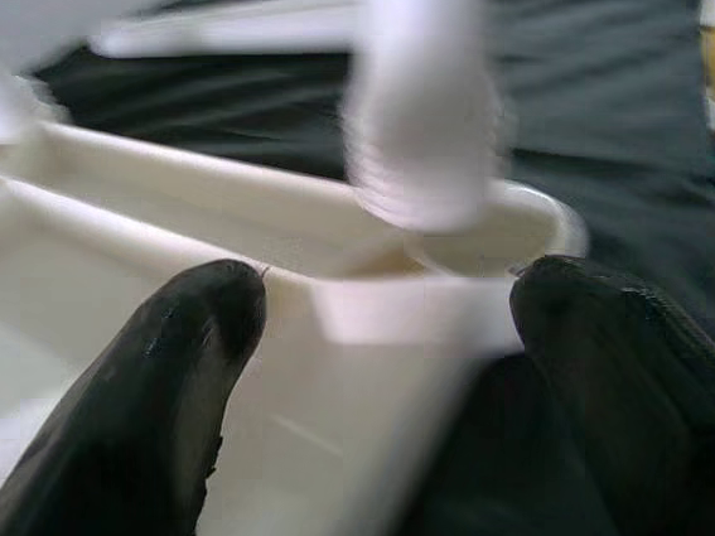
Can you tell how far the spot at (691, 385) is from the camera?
6.2 centimetres
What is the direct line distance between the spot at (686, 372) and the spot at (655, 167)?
21.8 centimetres
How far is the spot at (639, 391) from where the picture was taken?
6.6 centimetres
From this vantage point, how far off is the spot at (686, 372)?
6.3 centimetres
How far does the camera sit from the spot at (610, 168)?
24.9 centimetres
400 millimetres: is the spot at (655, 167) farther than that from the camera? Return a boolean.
false
